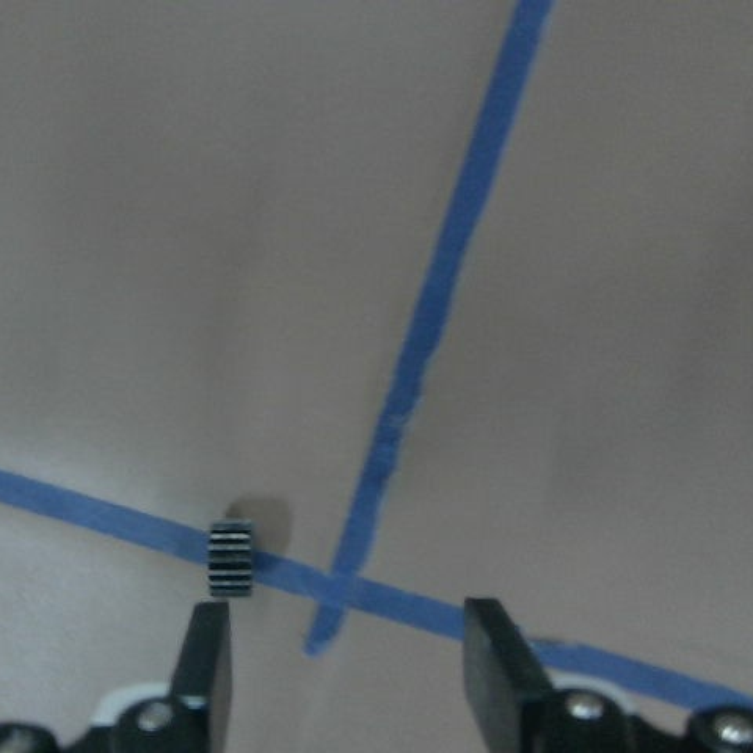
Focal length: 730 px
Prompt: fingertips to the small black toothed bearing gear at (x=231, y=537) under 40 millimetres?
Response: No

